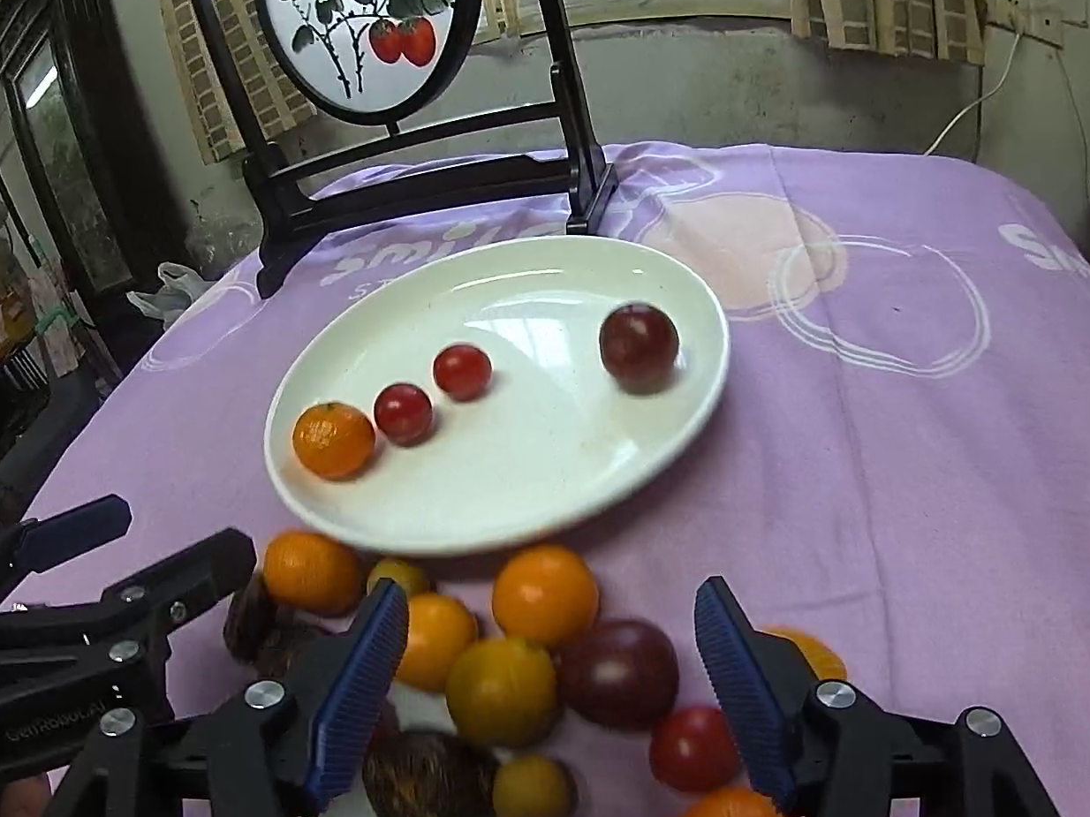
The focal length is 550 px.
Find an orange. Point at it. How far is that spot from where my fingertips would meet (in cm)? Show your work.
Where the fingertips would meet: pixel (558, 598), depth ~ 12.9 cm
Orange: pixel (542, 593), depth ~ 18.0 cm
Forward = object depth - fingertip depth = 18.0 - 12.9 = 5.1 cm
Right of the fingertips ~ -0.5 cm
Down from the fingertips ~ 1.3 cm
Straight-line distance = sqrt(forward**2 + right**2 + down**2) = sqrt(5.1**2 + (-0.5)**2 + 1.3**2) = 5.3 cm
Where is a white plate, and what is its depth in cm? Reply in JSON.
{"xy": [513, 465], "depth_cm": 25.6}
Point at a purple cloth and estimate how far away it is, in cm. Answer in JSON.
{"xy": [949, 465], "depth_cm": 20.0}
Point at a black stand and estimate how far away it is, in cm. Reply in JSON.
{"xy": [297, 223], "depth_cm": 51.6}
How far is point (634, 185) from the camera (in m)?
0.46
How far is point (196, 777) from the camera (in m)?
0.06
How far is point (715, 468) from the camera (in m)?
0.24
